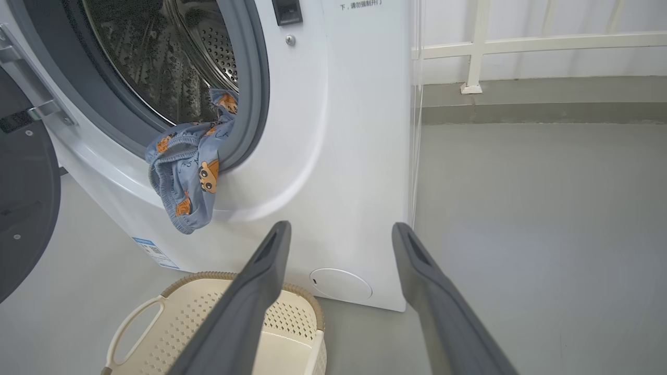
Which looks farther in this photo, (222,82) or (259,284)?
(222,82)

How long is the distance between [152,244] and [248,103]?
0.432m

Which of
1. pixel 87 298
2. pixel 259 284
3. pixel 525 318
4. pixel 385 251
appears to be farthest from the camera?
pixel 87 298

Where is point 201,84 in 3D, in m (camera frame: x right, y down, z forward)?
(-0.295, -0.229, 0.569)

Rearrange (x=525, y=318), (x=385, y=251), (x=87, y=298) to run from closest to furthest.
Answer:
(x=385, y=251) < (x=525, y=318) < (x=87, y=298)

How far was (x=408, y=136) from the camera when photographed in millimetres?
219

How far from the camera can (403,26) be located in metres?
0.168

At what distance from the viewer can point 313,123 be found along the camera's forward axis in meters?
0.247

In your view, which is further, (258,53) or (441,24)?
(441,24)

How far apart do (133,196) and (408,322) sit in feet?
1.599

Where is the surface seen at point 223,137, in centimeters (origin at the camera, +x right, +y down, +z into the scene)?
(-13.6, -6.1, 31.9)

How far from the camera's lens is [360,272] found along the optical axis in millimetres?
365

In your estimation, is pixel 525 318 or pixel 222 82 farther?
pixel 222 82

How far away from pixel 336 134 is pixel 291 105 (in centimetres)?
5.4

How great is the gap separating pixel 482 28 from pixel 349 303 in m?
0.891

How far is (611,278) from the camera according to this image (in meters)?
0.406

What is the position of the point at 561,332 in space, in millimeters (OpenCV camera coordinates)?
(335, 214, 363)

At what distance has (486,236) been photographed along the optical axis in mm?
521

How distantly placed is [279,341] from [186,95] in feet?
1.664

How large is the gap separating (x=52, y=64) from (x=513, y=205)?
2.689 ft

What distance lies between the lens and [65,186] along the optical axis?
43.42 inches

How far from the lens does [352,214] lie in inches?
11.60

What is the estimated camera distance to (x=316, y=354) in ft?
0.910
